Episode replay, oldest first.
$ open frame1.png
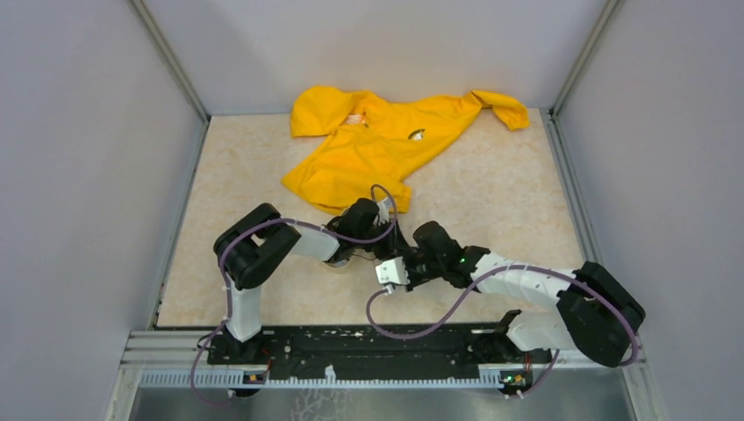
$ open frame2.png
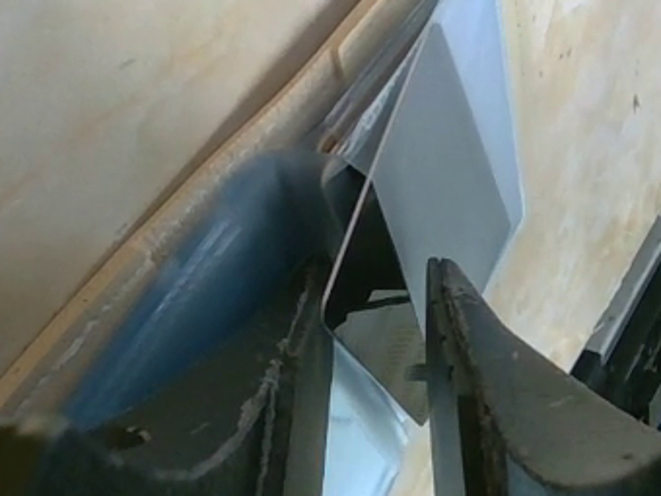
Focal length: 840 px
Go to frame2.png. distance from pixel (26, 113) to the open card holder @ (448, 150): 0.101 meters
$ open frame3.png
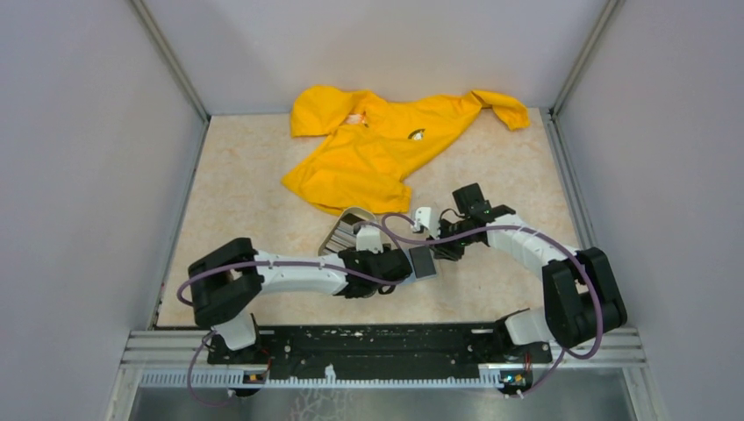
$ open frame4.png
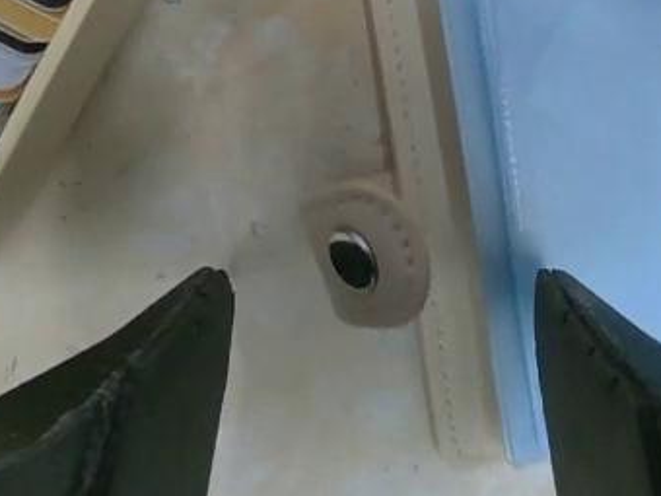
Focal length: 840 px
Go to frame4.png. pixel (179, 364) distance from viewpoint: 0.113 meters
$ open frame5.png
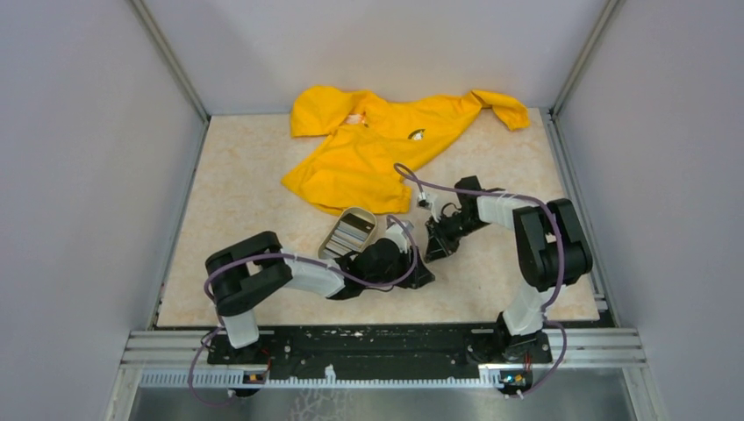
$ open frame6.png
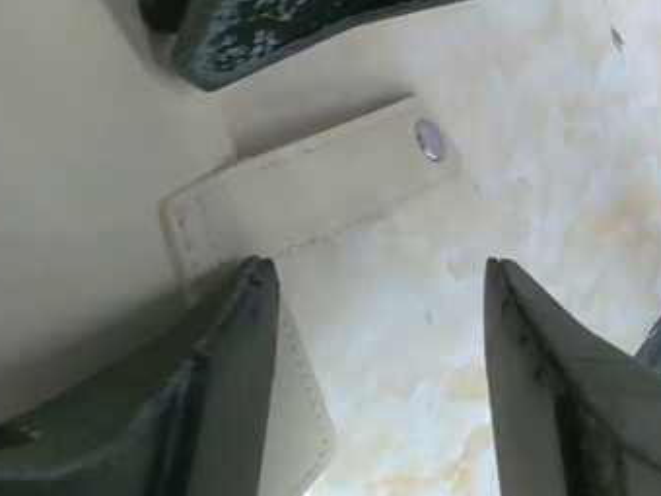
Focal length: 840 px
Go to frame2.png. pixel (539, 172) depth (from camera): 0.237 meters
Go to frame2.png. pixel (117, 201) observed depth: 0.115 meters
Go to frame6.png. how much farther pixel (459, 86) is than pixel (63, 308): 0.066 meters
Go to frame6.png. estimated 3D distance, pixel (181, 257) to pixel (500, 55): 0.106 meters
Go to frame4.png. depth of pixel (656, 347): 0.101 meters
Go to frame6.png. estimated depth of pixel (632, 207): 0.252 meters
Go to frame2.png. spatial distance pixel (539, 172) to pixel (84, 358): 0.156 meters
